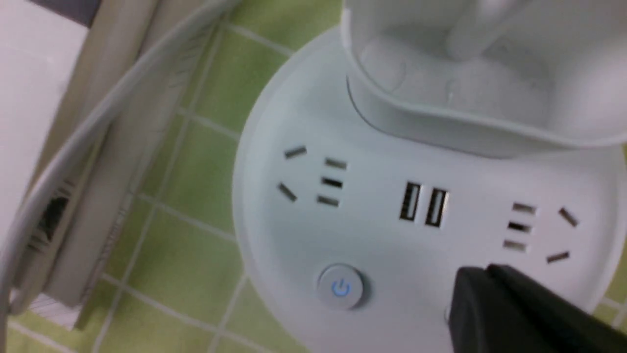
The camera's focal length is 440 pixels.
Prompt: Estimate depth: the spot at pixel (x=479, y=164). Give it in cm.
Response: 15.0 cm

Prompt: Find out if the spot at pixel (x=516, y=90) is farther than 7 cm from the camera
Reply YES or NO.
Response: YES

Prompt: How far does the spot at pixel (x=85, y=123) lie from the point of view of this shot (cm)?
Response: 15.4 cm

Prompt: Can you see whether the spot at pixel (x=156, y=172) or the spot at pixel (x=426, y=256) is farther from the camera?
Response: the spot at pixel (x=156, y=172)

Prompt: How far away from the viewer does the spot at pixel (x=430, y=244) sit (cm)?
Response: 15.4 cm

Prompt: The spot at pixel (x=324, y=226) — depth (cm)?
Response: 15.6 cm

